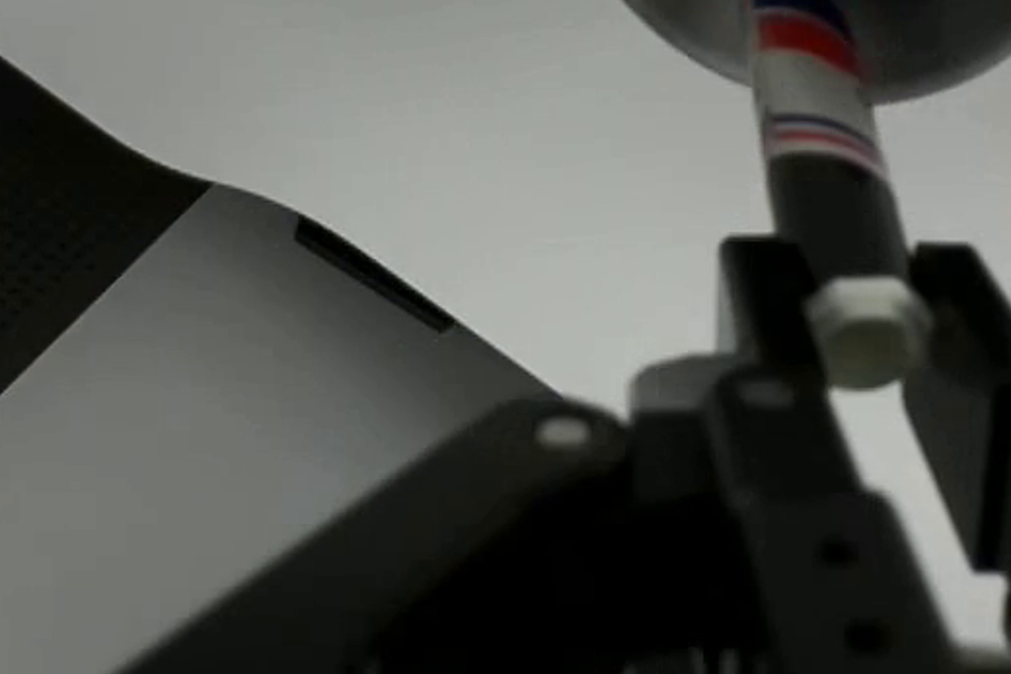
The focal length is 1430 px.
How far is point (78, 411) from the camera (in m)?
0.788
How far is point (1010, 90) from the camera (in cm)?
37.3
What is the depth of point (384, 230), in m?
0.493
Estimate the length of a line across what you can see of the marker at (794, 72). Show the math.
Real span ≈ 1.4 cm
Edge pixels: (753, 83), (858, 56)
Span in pixels = √((858 − 753)² + (83 − 56)²) = 108 px
